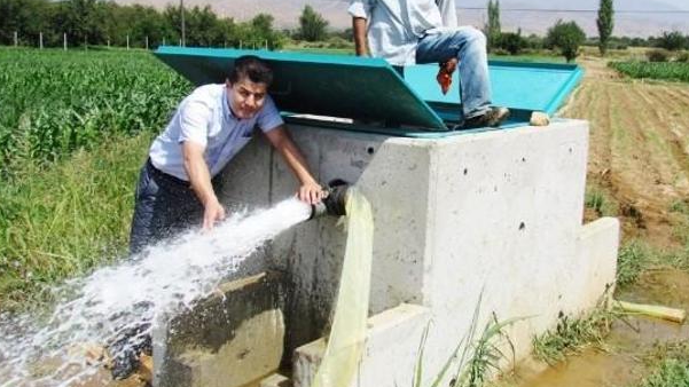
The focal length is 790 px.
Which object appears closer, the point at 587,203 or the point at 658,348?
the point at 658,348

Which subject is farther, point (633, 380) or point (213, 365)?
point (633, 380)

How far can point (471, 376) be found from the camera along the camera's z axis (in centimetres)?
384

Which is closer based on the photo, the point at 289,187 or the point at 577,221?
the point at 289,187

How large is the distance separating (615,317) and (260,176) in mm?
2718

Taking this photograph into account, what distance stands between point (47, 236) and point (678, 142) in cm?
1212

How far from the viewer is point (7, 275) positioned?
196 inches

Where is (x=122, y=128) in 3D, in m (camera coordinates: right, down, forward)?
(-2.63, -0.77, 9.43)

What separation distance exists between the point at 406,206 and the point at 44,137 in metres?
5.42

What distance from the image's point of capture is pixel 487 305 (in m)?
4.01

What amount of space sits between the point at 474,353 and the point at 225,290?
1249 mm

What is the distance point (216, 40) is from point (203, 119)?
208ft

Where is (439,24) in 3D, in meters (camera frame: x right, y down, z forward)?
(0.53, -0.94, 4.36)

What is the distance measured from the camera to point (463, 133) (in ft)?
12.6

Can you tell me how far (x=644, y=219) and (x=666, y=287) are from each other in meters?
2.05

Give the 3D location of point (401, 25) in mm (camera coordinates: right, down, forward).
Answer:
(313, -918, 4307)

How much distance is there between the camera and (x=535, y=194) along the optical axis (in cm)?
432

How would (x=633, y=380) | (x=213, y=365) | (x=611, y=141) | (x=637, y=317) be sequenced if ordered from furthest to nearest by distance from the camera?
(x=611, y=141) > (x=637, y=317) > (x=633, y=380) > (x=213, y=365)

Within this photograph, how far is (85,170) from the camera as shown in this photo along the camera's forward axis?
6459 millimetres

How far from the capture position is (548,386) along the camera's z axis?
4237 mm

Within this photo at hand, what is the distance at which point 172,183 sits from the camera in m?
4.08

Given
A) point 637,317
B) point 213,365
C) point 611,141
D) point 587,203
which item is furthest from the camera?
point 611,141

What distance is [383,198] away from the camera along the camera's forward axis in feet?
11.8
